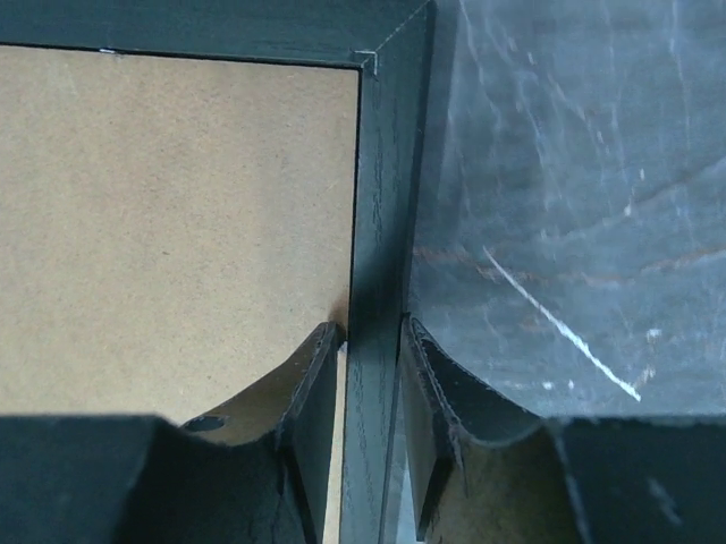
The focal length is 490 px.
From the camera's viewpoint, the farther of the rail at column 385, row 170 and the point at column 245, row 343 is the point at column 245, row 343.
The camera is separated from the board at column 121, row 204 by 152 mm.
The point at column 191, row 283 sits 158 mm from the camera.
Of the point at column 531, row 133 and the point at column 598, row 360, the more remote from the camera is the point at column 598, row 360.
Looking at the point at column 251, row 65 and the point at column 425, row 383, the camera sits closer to the point at column 425, row 383.
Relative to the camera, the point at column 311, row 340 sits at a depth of 122 mm.
